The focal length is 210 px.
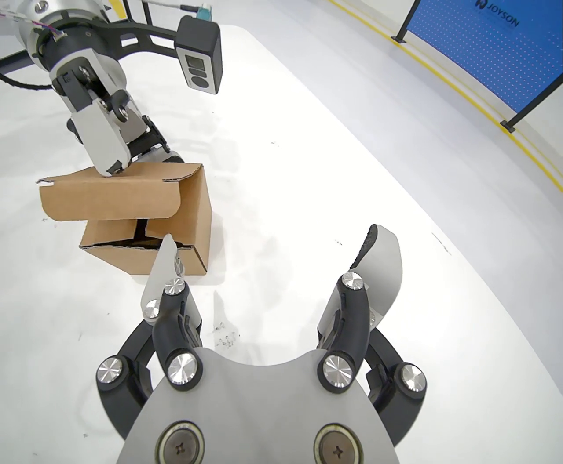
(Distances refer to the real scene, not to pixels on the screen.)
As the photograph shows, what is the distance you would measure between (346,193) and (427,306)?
170 mm

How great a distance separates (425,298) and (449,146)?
182.8 centimetres

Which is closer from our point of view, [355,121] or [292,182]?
[292,182]

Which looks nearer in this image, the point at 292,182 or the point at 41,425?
the point at 41,425

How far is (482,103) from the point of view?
1.769 m

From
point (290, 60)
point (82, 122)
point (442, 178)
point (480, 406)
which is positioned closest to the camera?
point (82, 122)

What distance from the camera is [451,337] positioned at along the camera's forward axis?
0.733ft

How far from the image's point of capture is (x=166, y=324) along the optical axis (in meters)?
0.073

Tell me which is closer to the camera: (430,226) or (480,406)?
(480,406)

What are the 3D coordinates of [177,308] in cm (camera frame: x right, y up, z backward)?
(-3.4, -3.1, -8.0)

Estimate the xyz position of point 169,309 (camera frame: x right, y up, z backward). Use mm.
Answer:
(-36, -31, -80)

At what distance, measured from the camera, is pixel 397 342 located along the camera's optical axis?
0.216 meters

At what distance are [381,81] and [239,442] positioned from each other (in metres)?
2.356

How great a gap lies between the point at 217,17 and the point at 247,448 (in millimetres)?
2868

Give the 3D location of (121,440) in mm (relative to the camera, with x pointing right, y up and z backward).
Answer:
(-118, -175, -163)

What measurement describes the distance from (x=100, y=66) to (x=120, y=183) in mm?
106

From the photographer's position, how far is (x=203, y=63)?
0.187 meters

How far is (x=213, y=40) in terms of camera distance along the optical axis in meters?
0.173

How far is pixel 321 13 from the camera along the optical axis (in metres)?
2.250

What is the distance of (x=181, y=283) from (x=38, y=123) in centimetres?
41.0

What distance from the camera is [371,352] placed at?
79mm

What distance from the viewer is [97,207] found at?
0.127 meters

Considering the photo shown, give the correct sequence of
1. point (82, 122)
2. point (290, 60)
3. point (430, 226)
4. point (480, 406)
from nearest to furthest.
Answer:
1. point (82, 122)
2. point (480, 406)
3. point (430, 226)
4. point (290, 60)
